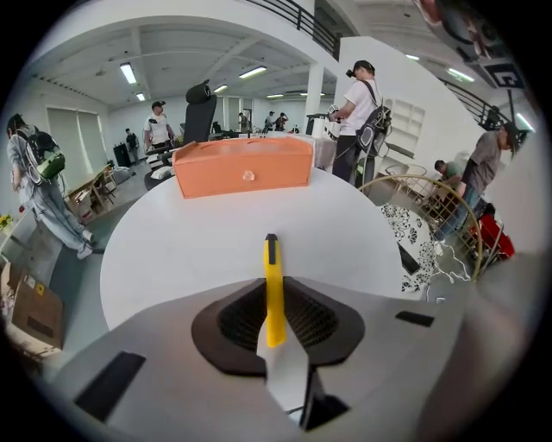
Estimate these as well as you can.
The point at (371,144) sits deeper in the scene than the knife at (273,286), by 68 centimetres.
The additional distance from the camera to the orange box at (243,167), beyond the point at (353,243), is 5 centimetres.
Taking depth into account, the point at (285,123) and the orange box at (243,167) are 540 centimetres apart.
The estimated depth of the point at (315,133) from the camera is 133 centimetres.
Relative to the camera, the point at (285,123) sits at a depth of 429 centimetres.
